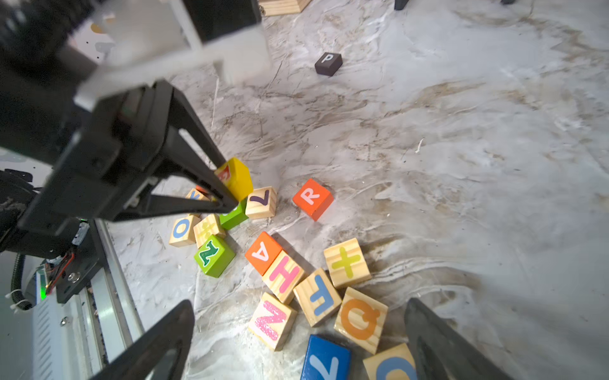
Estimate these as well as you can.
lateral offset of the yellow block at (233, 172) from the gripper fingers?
0.06 m to the left or so.

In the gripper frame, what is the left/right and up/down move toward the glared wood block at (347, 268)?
You'd move 0.04 m to the right and 0.04 m down.

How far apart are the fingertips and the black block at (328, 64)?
It measures 0.31 m.

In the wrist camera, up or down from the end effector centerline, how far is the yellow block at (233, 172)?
Around 0.02 m up, I think.

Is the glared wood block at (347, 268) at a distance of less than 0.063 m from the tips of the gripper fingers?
no

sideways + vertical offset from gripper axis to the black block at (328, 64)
The in-plane displacement from the gripper axis to the black block at (328, 64) amounts to 0.04 m to the right and 0.10 m up.

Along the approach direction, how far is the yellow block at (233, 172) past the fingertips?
0.10 m from the fingertips.

